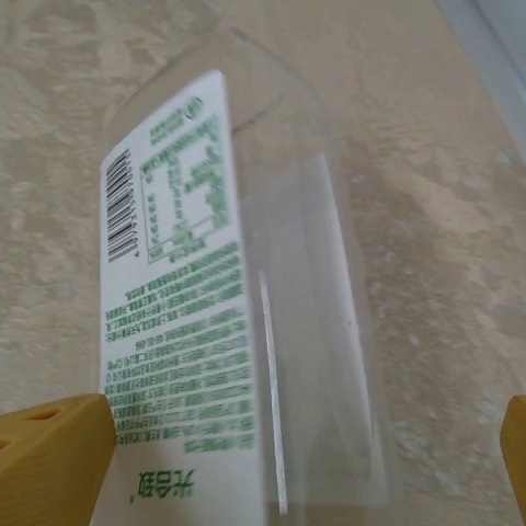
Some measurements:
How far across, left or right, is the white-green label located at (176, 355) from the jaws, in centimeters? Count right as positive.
-2.7
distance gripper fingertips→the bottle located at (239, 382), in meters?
0.023
